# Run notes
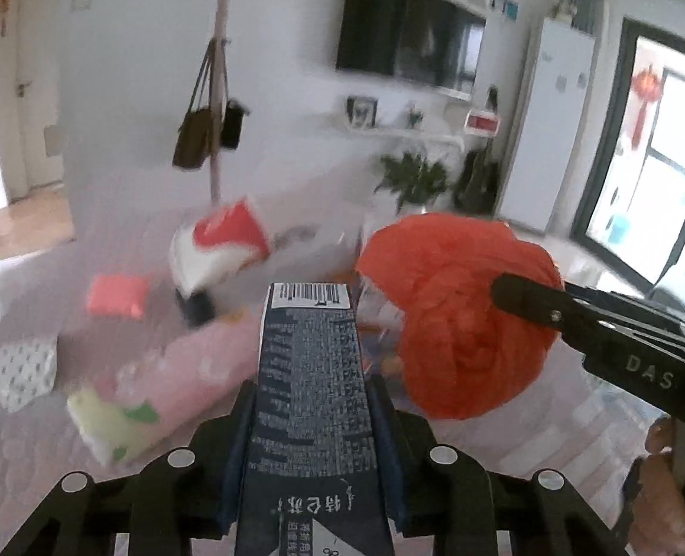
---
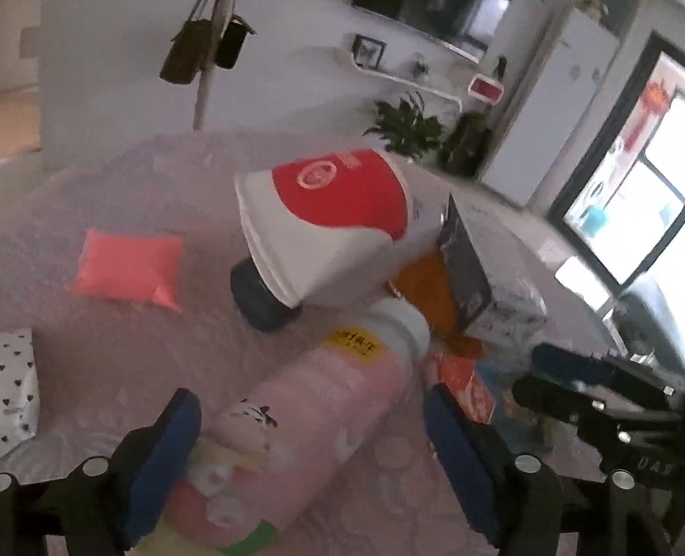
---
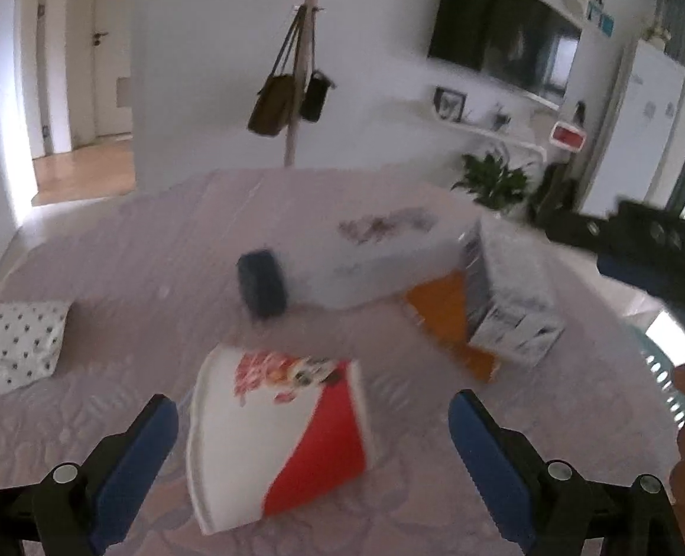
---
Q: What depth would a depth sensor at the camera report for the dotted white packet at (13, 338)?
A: Roughly 146 millimeters.
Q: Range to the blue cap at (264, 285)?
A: Roughly 198 millimeters.
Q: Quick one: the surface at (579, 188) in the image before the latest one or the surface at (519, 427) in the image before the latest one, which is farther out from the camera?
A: The surface at (579, 188) in the image before the latest one.
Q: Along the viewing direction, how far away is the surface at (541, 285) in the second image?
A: Roughly 343 millimeters.
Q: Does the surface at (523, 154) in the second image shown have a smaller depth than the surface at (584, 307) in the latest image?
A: No.
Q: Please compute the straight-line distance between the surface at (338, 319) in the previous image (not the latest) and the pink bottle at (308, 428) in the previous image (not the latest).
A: Roughly 103 millimeters.
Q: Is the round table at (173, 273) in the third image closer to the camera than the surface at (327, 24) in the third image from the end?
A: Yes.
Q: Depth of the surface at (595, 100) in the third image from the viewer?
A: Roughly 1966 millimeters.
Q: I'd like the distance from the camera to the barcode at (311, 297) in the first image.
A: Roughly 157 millimeters.
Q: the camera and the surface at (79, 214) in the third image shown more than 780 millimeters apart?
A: Yes.
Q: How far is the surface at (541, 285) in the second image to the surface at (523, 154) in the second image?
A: Roughly 2571 millimeters.
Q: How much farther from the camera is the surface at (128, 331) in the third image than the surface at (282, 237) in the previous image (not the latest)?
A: 41 millimeters.
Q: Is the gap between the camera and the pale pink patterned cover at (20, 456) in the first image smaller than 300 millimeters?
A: Yes.
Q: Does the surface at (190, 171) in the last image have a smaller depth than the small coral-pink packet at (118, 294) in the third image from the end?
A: No.
